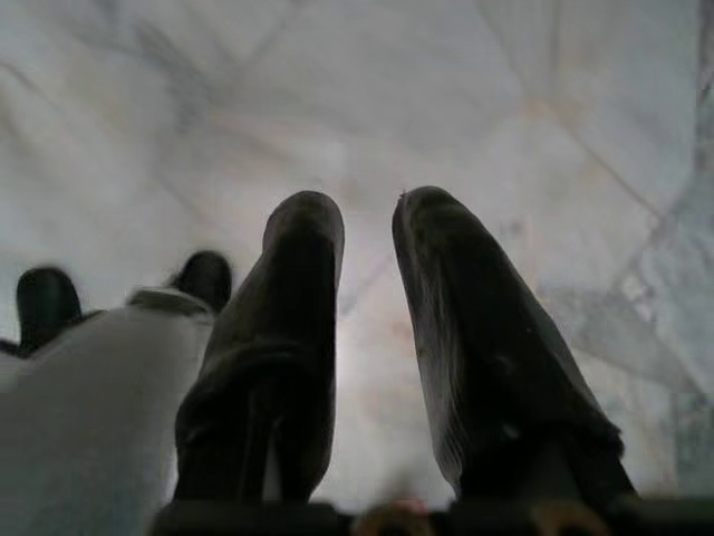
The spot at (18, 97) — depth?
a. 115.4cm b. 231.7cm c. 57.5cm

c.

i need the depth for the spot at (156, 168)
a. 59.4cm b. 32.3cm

a.

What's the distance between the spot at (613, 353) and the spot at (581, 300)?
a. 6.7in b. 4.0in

b.

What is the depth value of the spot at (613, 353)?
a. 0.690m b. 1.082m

a.

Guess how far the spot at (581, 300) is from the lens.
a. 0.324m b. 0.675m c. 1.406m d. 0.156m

b.

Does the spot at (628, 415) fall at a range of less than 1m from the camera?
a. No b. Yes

b.

